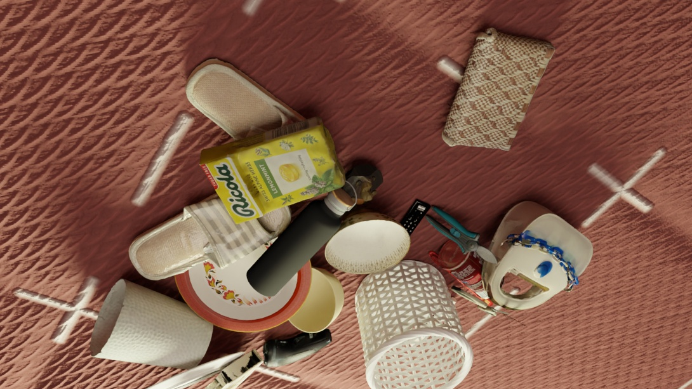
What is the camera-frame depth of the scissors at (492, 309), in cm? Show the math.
Opposite edges: (451, 286), (525, 326)
Actual size parallel to the image plane: about 16.4 cm
Apparent size = sqrt((525 - 451)^2 + (326 - 286)^2) = 84 px
Focal length: about 580 px
Distance from the camera = focal length * actual size / apparent size = 580 * 16.4 / 84 = 113.2 cm
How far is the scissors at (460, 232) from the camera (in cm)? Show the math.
Opposite edges: (426, 215), (497, 263)
Actual size parallel to the image plane: about 15.0 cm
Apparent size = sqrt((497 - 426)^2 + (263 - 215)^2) = 86 px
Distance from the camera = focal length * actual size / apparent size = 580 * 15.0 / 86 = 101.2 cm
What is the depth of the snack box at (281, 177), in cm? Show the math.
Opposite edges: (214, 188), (335, 147)
Actual size parallel to the image plane: about 18.4 cm
Apparent size = sqrt((335 - 214)^2 + (188 - 147)^2) = 128 px
Distance from the camera = focal length * actual size / apparent size = 580 * 18.4 / 128 = 83.4 cm
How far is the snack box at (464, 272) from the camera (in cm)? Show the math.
Opposite edges: (431, 252), (490, 302)
Actual size parallel to the image plane: about 14.6 cm
Apparent size = sqrt((490 - 431)^2 + (302 - 252)^2) = 77 px
Distance from the camera = focal length * actual size / apparent size = 580 * 14.6 / 77 = 110.0 cm
